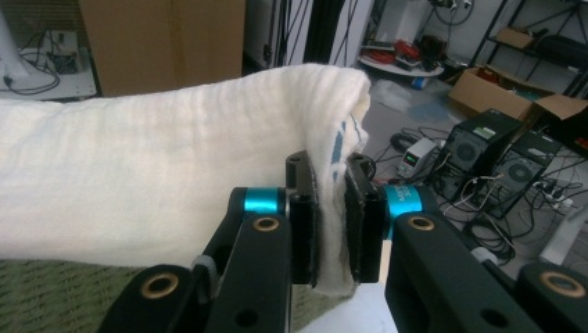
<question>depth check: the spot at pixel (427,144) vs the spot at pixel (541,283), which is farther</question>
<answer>The spot at pixel (427,144)</answer>
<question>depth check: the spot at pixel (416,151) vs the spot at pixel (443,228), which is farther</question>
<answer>The spot at pixel (416,151)</answer>
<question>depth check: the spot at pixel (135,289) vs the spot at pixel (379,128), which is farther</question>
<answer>The spot at pixel (379,128)</answer>
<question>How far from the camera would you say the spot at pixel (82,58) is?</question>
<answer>Around 167 centimetres</answer>
